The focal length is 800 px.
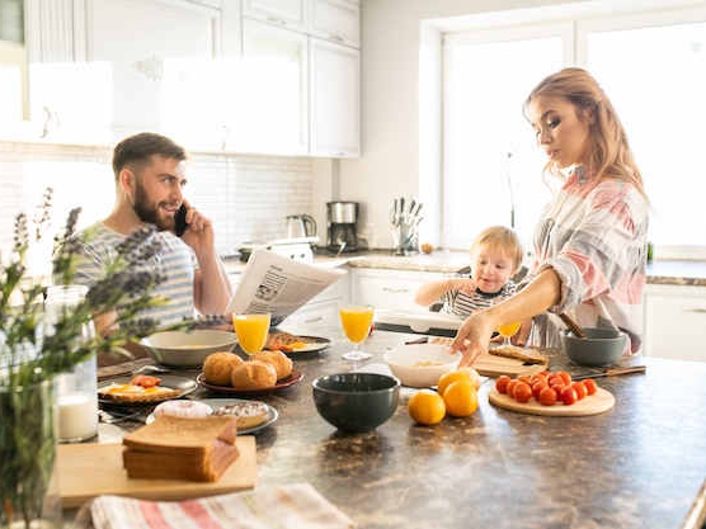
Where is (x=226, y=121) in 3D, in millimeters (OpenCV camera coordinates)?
(-663, -753, 4205)

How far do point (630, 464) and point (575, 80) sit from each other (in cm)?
136

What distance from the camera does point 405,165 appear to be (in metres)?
5.15

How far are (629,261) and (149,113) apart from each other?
2.42m

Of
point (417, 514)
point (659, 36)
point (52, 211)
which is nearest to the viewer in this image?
point (417, 514)

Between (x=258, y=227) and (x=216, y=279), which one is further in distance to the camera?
(x=258, y=227)

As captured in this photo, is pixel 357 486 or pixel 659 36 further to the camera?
pixel 659 36

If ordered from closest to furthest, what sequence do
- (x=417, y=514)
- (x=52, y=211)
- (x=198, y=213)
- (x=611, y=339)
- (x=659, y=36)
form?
(x=417, y=514) → (x=611, y=339) → (x=198, y=213) → (x=52, y=211) → (x=659, y=36)

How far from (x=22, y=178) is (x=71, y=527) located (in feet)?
9.67

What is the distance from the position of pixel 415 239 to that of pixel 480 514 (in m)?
4.06

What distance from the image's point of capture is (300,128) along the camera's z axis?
15.7ft

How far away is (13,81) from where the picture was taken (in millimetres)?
3183

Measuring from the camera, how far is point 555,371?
190cm

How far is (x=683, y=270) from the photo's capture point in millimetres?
4003

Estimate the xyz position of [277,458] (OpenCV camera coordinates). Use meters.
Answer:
(-0.12, 0.31, 1.29)

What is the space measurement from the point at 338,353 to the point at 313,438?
2.42 feet

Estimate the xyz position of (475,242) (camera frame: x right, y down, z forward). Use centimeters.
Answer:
(48, -9, 316)

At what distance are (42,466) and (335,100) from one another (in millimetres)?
4315

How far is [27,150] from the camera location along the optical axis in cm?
365

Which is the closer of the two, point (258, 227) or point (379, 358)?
point (379, 358)

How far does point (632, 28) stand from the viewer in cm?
460

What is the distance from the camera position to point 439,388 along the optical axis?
1.56 meters

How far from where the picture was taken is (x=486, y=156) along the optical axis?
516 centimetres
